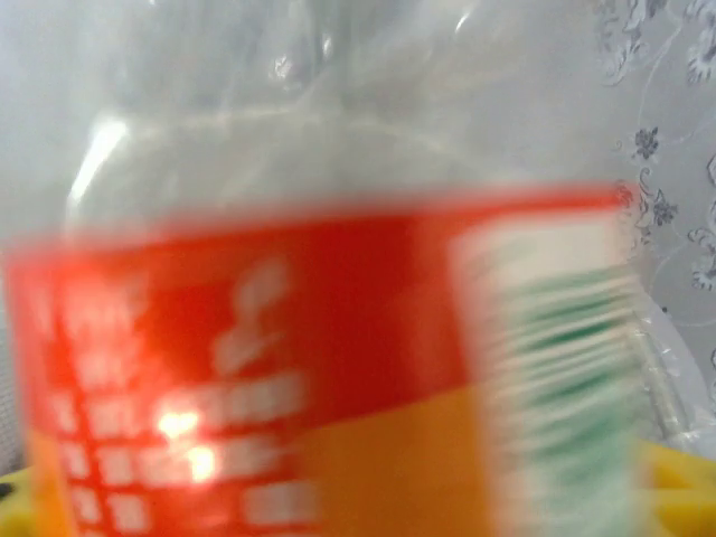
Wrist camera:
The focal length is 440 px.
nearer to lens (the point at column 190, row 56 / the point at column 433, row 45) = the point at column 433, row 45
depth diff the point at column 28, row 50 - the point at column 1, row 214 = -10 cm
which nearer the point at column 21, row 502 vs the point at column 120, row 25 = the point at column 21, row 502
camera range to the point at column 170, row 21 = 36 cm
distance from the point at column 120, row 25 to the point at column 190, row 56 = 6 cm
